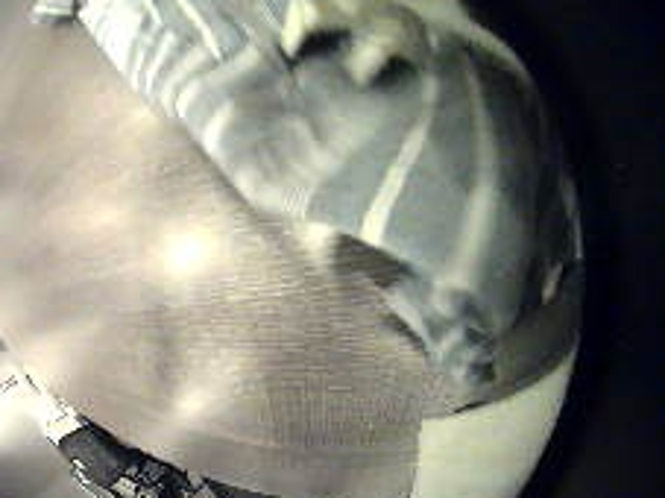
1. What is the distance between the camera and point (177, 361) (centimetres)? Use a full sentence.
From the viewpoint of this photo, point (177, 361) is 9.3 cm away.
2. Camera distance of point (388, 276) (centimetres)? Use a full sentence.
The z-distance from the camera to point (388, 276) is 8.7 cm.
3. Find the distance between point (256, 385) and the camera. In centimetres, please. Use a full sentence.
The distance from the camera to point (256, 385) is 9.7 cm.
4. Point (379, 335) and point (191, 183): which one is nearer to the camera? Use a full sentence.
Between point (191, 183) and point (379, 335), the nearer to the camera turns out to be point (191, 183).
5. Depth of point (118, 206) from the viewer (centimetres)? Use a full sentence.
The picture puts point (118, 206) at a depth of 7.0 cm.
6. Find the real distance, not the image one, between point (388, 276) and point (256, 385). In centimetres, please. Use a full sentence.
The Euclidean distance from point (388, 276) to point (256, 385) measures 8.0 cm.
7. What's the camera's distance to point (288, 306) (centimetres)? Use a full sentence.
From where the picture was taken, point (288, 306) is about 8.7 cm away.
